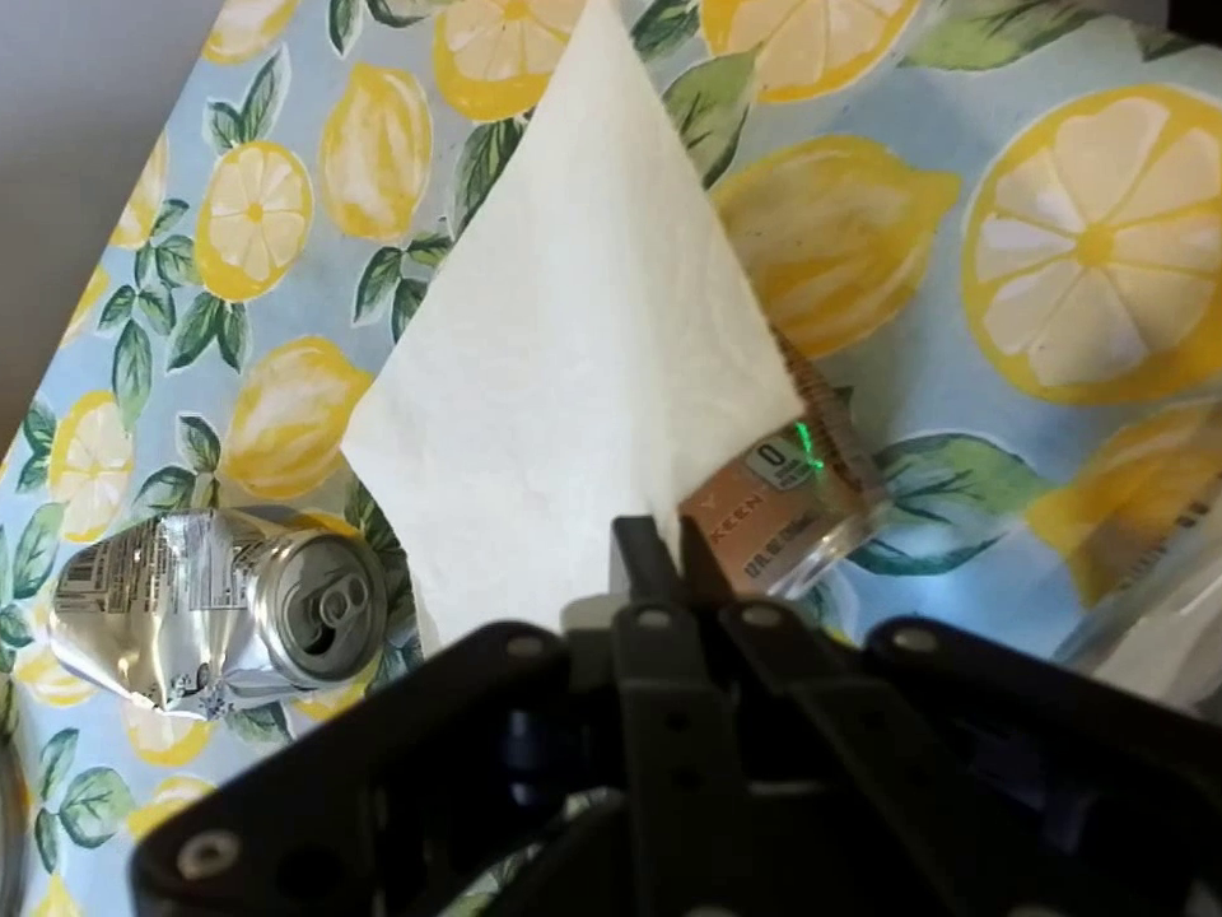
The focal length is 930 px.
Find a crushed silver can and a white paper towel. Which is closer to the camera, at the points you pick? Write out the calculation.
Crushed silver can: at (218, 606), depth ≈ 35.0 cm
White paper towel: at (581, 383), depth ≈ 18.1 cm
Compare the depths: 18.1 < 35.0
Closer: white paper towel
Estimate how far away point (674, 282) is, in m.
0.171
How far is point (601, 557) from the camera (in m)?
0.181
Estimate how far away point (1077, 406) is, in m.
0.237
